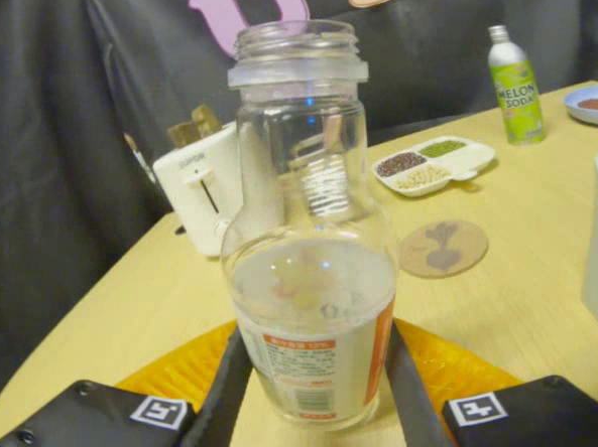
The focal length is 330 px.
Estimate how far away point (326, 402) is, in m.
0.107
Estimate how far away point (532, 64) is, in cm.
64.8
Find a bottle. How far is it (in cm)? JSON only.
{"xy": [309, 243], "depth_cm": 9.4}
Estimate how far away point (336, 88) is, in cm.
8.9
